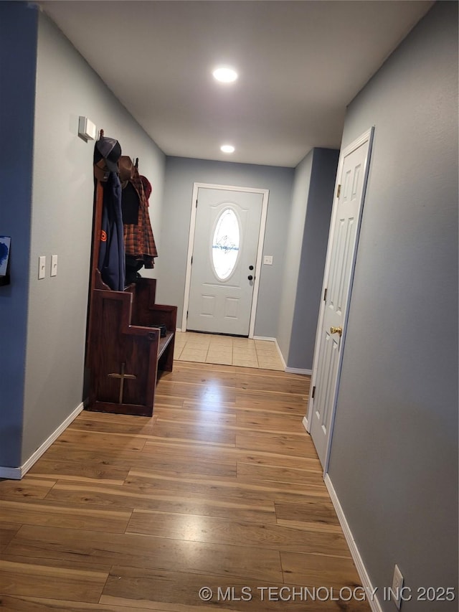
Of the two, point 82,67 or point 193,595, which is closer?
point 193,595

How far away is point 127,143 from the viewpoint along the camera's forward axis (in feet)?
12.1

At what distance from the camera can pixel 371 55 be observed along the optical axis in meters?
2.16

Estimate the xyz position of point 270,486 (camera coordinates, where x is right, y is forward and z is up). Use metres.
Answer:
(0.24, 2.47, -1.04)

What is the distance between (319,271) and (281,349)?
3.91 feet

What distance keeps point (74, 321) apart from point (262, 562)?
1.83 m

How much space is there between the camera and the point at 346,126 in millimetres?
2926

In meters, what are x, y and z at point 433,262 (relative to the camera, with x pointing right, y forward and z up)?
(0.69, 1.45, 0.15)

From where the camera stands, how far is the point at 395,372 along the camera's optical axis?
66.4 inches

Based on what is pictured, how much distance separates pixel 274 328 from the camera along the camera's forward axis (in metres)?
6.04

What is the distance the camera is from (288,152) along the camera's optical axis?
186 inches

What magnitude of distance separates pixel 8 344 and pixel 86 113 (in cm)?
152

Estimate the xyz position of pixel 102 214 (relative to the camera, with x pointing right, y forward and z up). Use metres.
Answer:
(-0.91, 3.08, 0.66)

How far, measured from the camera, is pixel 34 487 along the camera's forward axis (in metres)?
2.24

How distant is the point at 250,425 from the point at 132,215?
1.98 m

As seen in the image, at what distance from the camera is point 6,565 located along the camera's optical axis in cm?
172

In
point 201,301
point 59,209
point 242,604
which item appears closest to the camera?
point 242,604

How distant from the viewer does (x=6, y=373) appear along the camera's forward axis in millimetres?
2223

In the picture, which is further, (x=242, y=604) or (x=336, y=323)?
(x=336, y=323)

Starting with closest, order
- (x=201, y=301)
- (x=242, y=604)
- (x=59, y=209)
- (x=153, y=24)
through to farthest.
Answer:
(x=242, y=604)
(x=153, y=24)
(x=59, y=209)
(x=201, y=301)

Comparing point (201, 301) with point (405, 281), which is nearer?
point (405, 281)

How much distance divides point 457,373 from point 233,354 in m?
4.06

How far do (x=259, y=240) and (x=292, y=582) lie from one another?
458 cm
